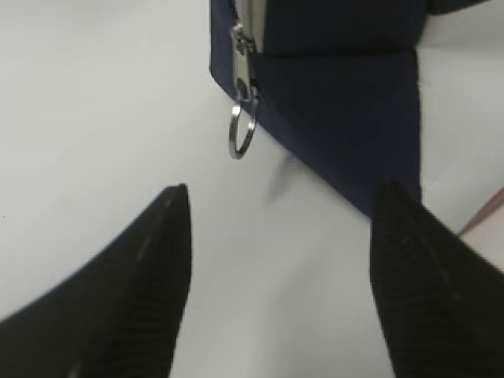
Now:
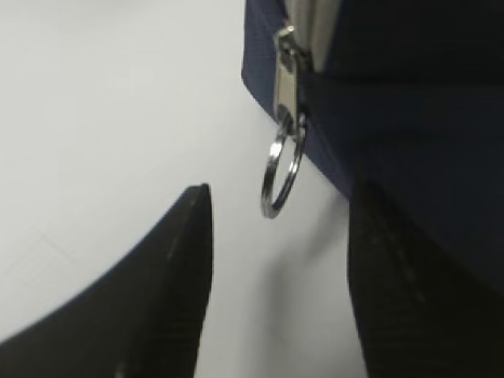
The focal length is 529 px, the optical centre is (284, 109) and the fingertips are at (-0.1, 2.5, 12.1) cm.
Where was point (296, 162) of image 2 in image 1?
[253, 123]
